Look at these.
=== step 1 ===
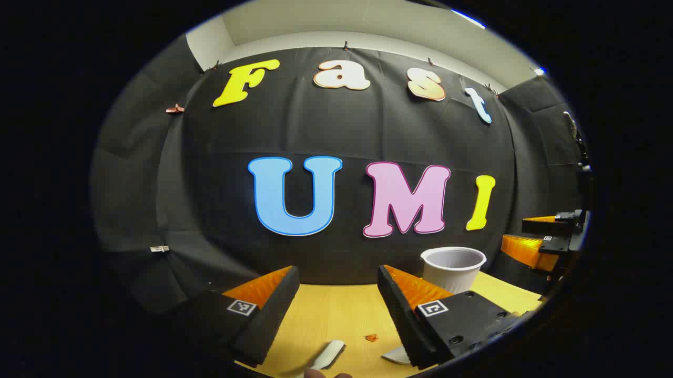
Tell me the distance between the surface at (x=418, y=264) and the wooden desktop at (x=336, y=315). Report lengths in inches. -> 15.3 inches
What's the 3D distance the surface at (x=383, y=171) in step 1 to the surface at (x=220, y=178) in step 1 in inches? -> 21.6 inches
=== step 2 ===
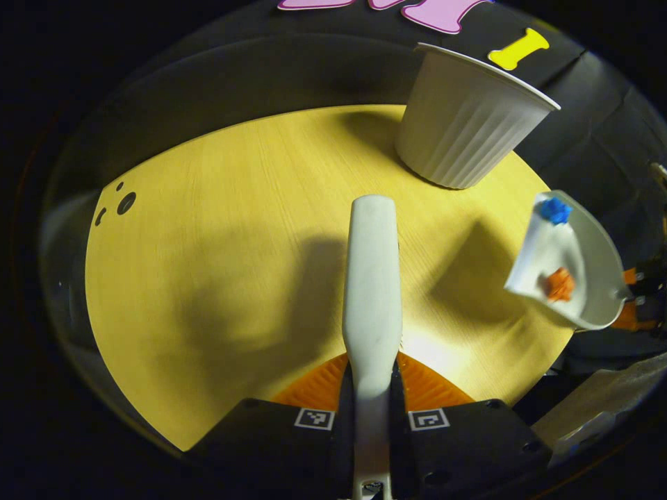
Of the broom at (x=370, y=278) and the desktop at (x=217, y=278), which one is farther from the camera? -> The desktop
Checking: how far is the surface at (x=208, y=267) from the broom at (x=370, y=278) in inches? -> 6.9 inches
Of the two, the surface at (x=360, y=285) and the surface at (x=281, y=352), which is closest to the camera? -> The surface at (x=360, y=285)
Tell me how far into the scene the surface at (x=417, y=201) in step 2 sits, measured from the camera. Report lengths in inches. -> 10.2 inches
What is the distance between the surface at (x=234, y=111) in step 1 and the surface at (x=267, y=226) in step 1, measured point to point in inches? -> 19.4 inches
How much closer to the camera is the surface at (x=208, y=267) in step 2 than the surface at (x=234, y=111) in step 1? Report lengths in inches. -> 10.7 inches
